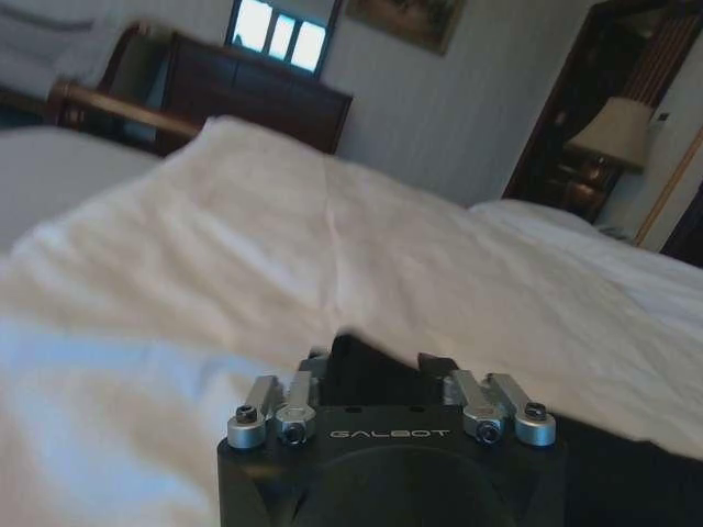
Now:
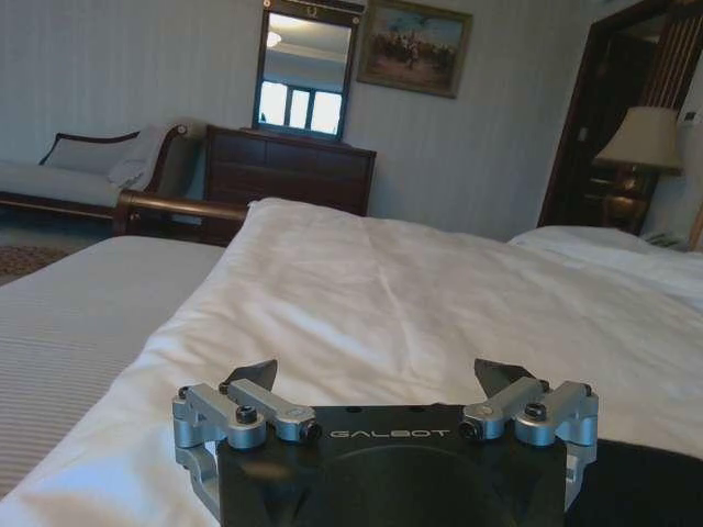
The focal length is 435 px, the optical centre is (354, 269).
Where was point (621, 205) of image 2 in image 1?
[581, 193]
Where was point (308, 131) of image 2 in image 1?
[286, 63]
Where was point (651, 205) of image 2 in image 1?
[609, 199]
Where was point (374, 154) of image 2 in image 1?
[350, 97]
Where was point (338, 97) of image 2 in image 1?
[322, 31]
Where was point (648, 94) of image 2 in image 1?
[630, 88]
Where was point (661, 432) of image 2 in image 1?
[581, 404]
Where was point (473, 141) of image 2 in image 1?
[454, 104]
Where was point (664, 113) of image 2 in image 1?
[640, 109]
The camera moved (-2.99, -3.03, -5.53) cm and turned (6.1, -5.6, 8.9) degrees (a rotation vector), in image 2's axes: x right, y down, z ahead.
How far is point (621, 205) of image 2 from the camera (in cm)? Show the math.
Match in image 1: (581, 193)
Lens distortion: small
With the camera's turn undone = (581, 193) rotated by (-6.1, 5.6, -8.9) degrees = (622, 198)
Shift in y = 198 - 205 = -7 px, too small to triangulate
Depth by eye ≈ 240.4 cm
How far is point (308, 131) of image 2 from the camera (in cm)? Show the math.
Match in image 1: (286, 63)
Lens distortion: small
With the camera's turn undone = (286, 63) rotated by (-6.1, 5.6, -8.9) degrees = (305, 128)
Shift in x = 305 - 308 = -3 px, too small to triangulate
Depth by eye ≈ 333.3 cm
